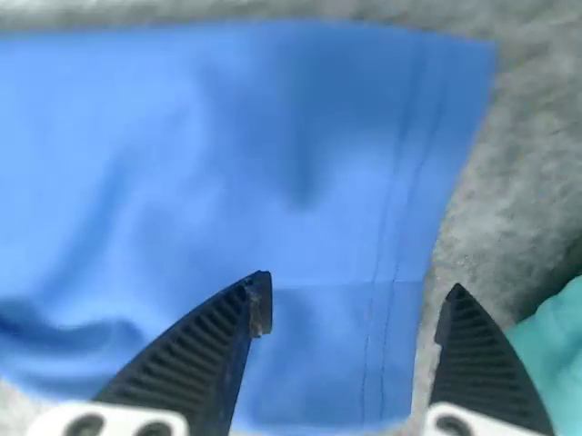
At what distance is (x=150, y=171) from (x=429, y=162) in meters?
0.091

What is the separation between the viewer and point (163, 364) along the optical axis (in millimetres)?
89

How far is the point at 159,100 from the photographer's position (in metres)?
0.124

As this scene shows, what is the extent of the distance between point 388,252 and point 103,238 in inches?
4.11

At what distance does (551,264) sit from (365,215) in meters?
0.077

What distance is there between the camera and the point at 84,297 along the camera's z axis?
0.539ft

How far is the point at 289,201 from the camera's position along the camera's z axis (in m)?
0.140

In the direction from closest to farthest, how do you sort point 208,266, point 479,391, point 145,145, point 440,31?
point 479,391 < point 440,31 < point 145,145 < point 208,266

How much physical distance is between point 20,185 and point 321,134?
0.104m

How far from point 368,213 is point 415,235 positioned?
21 mm

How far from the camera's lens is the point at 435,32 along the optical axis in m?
0.112

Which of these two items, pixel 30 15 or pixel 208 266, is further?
pixel 208 266

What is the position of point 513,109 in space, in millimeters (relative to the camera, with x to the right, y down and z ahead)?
(64, -33, 123)

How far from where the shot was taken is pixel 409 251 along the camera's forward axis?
0.481 feet

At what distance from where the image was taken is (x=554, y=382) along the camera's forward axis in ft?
0.435

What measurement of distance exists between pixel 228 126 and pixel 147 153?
1.14 inches

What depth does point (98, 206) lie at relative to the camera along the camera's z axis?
0.145 m

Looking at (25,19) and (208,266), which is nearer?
(25,19)

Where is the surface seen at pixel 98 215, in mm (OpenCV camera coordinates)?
(-72, -1, 147)

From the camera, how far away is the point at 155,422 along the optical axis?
7.2 centimetres

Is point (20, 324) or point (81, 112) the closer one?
point (81, 112)

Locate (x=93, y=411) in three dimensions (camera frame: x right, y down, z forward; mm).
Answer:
(-36, 33, 71)

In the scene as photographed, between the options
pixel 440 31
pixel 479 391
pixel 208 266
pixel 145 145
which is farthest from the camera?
pixel 208 266
